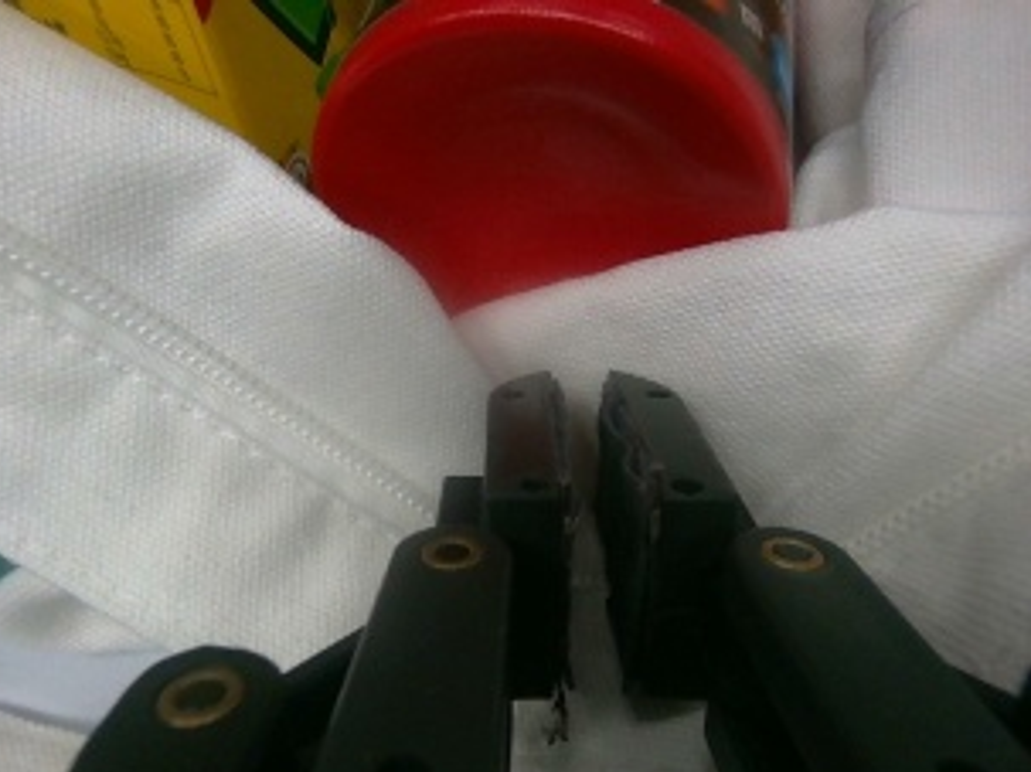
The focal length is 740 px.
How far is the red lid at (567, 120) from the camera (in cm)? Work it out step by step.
Actual size ≈ 5.8 cm
Endpoints: (319, 186), (747, 73)
Size in the image = √((747 - 319)² + (186 - 73)²) = 443 px
Distance from the camera = focal length × actual size / size in the image = 740 × 5.8 / 443 = 9.7 cm
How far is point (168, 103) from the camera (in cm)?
9.5
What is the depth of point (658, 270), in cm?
10.3
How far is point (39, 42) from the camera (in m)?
0.09
